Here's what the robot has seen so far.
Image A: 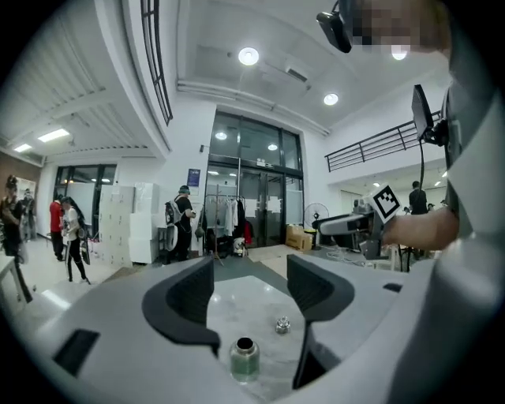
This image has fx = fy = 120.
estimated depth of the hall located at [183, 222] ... 1.98m
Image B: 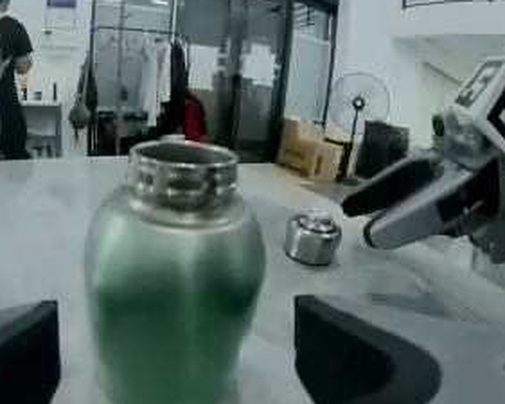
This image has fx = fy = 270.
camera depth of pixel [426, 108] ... 5.56m
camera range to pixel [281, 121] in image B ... 3.94m
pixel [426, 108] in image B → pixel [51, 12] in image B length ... 6.89m
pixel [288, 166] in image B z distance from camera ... 3.81m
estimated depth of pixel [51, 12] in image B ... 1.74m
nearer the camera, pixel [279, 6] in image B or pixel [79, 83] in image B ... pixel [79, 83] in image B
